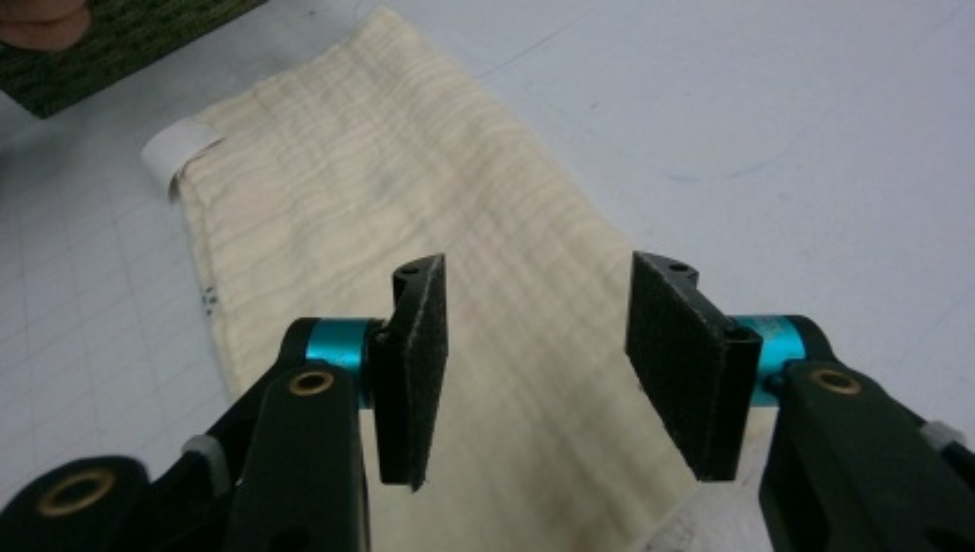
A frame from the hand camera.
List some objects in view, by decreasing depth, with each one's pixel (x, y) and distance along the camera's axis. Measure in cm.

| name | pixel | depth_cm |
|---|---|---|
| green woven basket | [125, 37] | 32.9 |
| cream cloth | [369, 157] | 23.8 |

